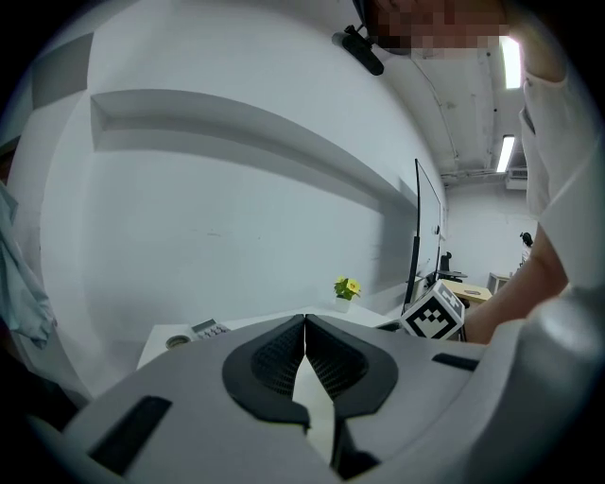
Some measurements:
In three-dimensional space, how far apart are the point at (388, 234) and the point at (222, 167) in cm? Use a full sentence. The straight-line distance between the point at (388, 234) and the point at (222, 167) is 134.6 centimetres.
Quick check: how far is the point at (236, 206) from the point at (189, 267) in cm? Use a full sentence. Between the point at (236, 206) and the point at (189, 267), the distance is 29.5 centimetres.
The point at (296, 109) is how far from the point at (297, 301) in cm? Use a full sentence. Going straight from the point at (297, 301) to the point at (296, 109) covers 88.0 centimetres.
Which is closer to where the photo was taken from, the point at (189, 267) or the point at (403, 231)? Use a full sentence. Of the point at (189, 267) and the point at (403, 231), nearest the camera position is the point at (189, 267).
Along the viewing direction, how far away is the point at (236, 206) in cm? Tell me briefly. The point at (236, 206) is at a depth of 52.5 centimetres.
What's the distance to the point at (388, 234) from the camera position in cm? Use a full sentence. Seen from the camera, the point at (388, 234) lies at a depth of 119.8 centimetres.
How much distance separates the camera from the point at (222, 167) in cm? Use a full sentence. From where the picture was taken, the point at (222, 167) is about 48.2 centimetres away.
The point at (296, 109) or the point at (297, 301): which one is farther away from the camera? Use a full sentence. Of the pair the point at (296, 109) and the point at (297, 301), the one farther out is the point at (297, 301).
